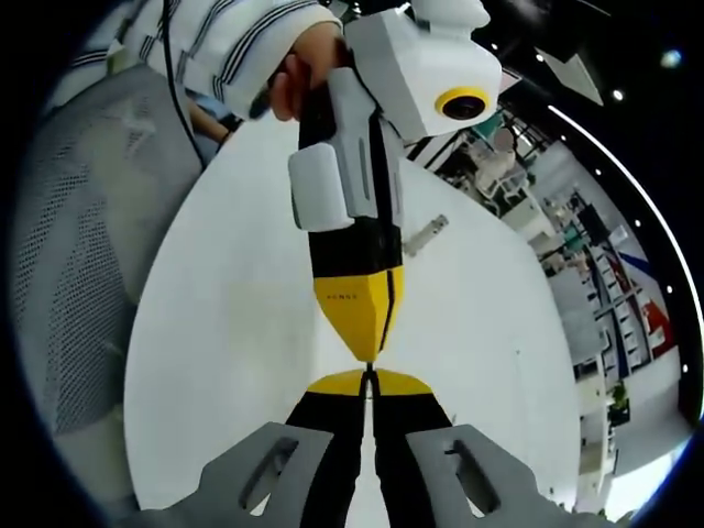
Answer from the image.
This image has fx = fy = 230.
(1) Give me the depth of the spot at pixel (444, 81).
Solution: 7.1 centimeters
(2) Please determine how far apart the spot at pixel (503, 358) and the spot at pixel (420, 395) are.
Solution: 36.7 centimeters
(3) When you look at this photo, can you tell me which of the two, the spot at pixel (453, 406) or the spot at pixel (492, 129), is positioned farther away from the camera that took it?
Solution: The spot at pixel (492, 129)
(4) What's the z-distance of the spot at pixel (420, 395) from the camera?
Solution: 7.8 centimeters
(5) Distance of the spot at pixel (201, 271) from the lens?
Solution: 17.6 centimeters
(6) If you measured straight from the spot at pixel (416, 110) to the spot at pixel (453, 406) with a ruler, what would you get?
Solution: 30.2 centimeters
